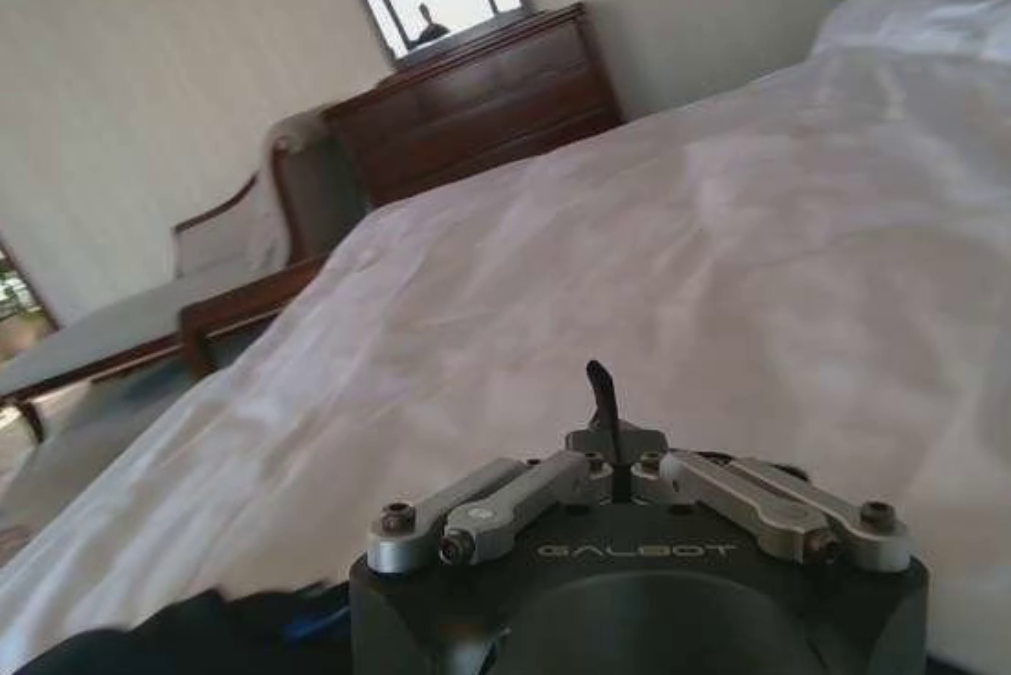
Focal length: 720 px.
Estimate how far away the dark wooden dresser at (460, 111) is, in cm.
301.1
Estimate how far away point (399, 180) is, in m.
3.058
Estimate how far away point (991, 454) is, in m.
0.334
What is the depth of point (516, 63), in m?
2.880
